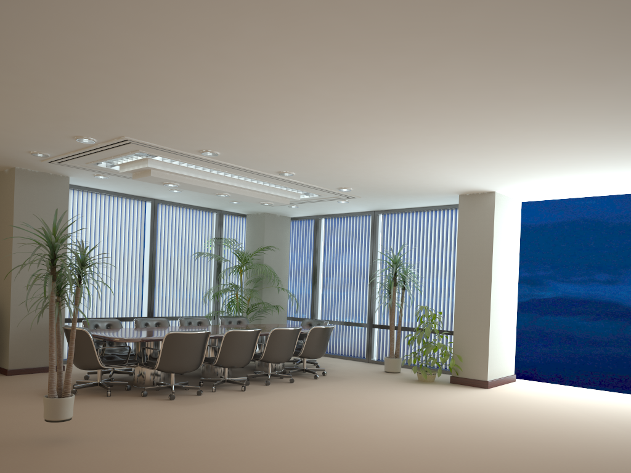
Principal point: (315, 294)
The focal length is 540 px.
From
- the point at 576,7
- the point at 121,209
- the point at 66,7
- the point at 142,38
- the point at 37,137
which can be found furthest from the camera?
the point at 121,209

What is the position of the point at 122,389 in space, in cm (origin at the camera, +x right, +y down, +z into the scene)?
(-257, 127, 723)

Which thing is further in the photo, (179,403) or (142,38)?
(179,403)

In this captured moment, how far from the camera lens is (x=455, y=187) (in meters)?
8.16

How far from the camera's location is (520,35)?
3340mm

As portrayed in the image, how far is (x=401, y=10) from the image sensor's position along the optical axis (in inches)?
122

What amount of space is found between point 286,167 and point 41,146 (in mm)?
3013

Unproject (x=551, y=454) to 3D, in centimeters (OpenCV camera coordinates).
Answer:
(217, 147, 499)

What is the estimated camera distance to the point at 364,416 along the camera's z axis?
6203 millimetres

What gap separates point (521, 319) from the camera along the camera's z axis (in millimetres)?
32811

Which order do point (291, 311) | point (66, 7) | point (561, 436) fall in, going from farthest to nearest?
point (291, 311) → point (561, 436) → point (66, 7)

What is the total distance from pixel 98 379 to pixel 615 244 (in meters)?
31.6

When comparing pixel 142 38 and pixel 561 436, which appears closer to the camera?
pixel 142 38

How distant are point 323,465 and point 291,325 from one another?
18.5 feet

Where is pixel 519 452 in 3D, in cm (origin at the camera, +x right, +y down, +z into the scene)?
(189, 146, 502)

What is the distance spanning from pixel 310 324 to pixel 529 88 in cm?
668

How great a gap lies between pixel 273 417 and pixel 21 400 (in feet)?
9.81

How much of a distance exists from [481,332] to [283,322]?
501 centimetres

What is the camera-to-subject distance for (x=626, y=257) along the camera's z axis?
3087 centimetres

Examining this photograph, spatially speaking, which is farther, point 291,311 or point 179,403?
point 291,311

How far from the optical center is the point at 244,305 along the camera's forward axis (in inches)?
450

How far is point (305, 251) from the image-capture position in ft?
40.2

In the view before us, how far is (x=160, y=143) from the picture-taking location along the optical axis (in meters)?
6.26
